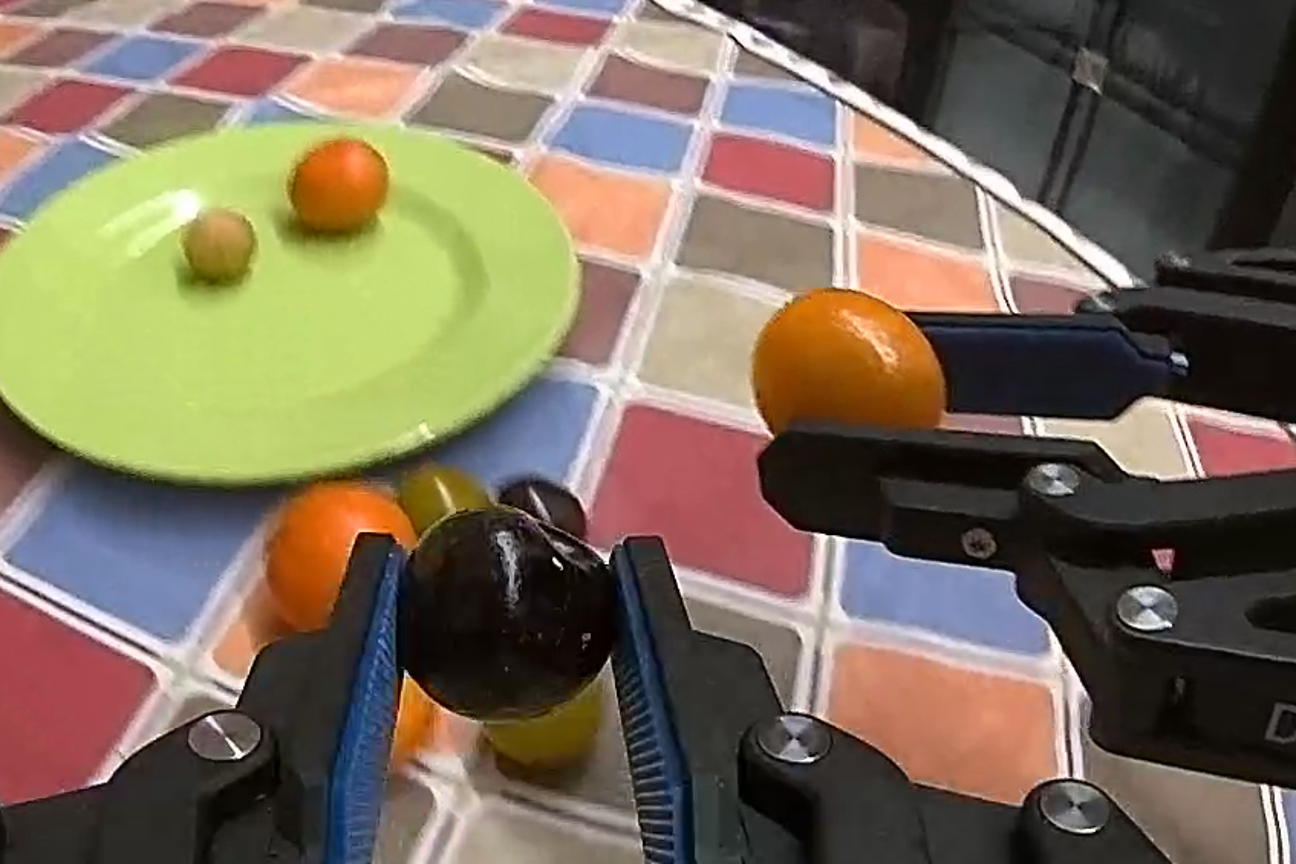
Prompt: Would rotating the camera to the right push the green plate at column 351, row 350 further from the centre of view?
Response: yes

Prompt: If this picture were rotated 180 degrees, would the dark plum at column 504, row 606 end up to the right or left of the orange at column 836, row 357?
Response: right

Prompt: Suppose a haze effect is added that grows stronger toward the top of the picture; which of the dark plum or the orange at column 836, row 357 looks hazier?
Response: the orange

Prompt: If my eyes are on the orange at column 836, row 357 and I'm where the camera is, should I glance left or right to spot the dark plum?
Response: left

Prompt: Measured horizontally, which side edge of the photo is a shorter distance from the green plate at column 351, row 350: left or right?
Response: left

